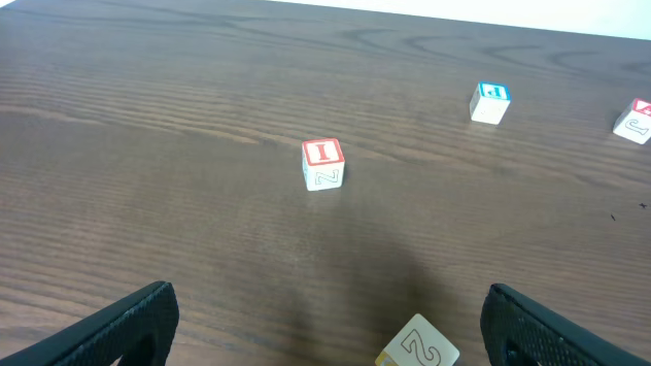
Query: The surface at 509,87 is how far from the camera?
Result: 40.9cm
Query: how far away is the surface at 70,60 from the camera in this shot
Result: 40.0cm
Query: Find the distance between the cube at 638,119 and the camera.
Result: 33.8cm
